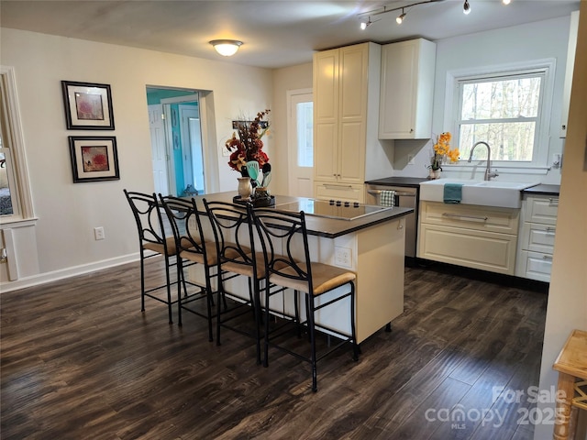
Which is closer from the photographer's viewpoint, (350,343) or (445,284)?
(350,343)

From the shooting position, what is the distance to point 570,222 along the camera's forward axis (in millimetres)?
1458

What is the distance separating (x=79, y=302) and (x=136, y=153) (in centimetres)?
184

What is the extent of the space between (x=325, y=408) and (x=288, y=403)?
0.65 ft

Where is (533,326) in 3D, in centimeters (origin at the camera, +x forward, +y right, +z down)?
(288, 178, 79)

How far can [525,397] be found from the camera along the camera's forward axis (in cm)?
211

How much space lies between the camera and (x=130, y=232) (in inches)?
180

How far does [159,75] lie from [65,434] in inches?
154

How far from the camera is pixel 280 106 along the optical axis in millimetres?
5961

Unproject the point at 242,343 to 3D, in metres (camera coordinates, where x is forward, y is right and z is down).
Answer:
(2.73, -0.36, 0.87)

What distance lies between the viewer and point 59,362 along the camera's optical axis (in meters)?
2.54

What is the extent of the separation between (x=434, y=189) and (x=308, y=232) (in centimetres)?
220

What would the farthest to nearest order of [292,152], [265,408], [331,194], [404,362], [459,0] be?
[292,152] > [331,194] > [459,0] > [404,362] > [265,408]

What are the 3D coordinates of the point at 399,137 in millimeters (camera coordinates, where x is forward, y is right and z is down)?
(4406, 1204, -933)

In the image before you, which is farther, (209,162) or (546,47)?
(209,162)

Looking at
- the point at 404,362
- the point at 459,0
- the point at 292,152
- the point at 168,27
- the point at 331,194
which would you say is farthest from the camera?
the point at 292,152

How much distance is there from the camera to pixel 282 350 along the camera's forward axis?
8.15 feet

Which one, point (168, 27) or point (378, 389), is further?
point (168, 27)

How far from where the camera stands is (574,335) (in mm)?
1463

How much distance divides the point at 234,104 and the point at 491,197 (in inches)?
140

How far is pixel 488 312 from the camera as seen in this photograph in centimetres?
315

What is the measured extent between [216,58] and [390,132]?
8.07ft

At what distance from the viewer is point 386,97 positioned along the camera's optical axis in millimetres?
4422
